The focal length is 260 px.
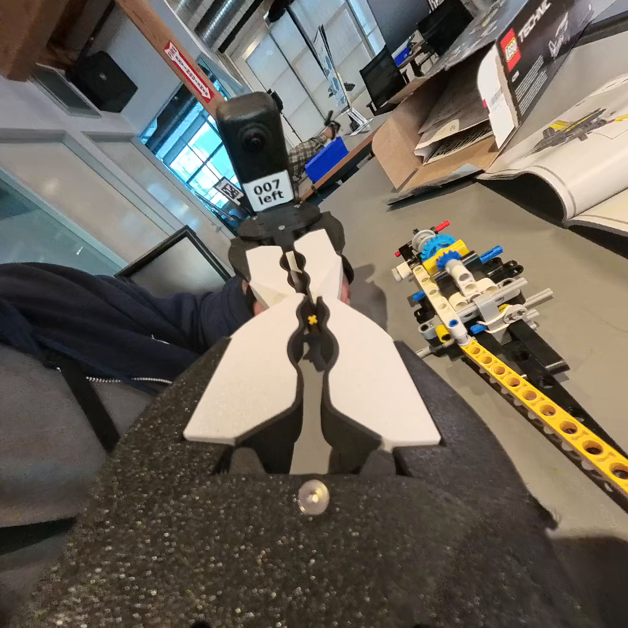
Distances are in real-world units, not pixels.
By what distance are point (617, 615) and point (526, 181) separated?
27.9 centimetres

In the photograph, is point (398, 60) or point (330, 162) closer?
point (330, 162)

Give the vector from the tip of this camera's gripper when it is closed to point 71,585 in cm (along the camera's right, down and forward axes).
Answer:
(-3.8, 5.2, -10.3)

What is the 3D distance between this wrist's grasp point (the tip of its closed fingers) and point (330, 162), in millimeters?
1822

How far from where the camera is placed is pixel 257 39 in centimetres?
476.5

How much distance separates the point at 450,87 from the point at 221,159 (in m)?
5.14

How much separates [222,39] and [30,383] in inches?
234.87

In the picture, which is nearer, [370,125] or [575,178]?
[575,178]

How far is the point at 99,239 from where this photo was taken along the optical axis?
2346mm

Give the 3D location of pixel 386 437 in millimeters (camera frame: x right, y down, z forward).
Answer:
(18, 30, 64)

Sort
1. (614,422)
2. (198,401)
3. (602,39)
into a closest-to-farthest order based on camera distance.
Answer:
1. (198,401)
2. (614,422)
3. (602,39)

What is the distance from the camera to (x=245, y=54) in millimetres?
4850

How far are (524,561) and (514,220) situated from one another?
244 millimetres

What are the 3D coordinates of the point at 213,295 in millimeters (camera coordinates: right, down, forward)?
(-149, -28, 391)

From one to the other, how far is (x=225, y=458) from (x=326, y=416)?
28mm

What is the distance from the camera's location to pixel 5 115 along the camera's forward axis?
7.038ft

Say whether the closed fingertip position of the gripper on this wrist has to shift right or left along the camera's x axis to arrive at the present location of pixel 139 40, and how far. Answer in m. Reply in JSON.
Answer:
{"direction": "left", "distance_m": 2.091}

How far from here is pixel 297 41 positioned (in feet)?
16.20

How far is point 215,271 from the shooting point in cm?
83.9

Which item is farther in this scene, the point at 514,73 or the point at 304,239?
the point at 514,73

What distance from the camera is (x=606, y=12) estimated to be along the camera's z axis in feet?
1.16

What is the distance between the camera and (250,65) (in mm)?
4911

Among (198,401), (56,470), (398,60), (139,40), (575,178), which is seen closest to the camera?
(198,401)

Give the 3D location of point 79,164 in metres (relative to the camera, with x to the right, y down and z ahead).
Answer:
(-2.337, -1.494, 2.631)

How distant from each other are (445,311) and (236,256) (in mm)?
148

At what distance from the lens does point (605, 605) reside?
0.270 ft

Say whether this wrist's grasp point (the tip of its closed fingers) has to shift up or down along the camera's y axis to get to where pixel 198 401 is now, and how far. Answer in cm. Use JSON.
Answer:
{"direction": "down", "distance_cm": 3.2}
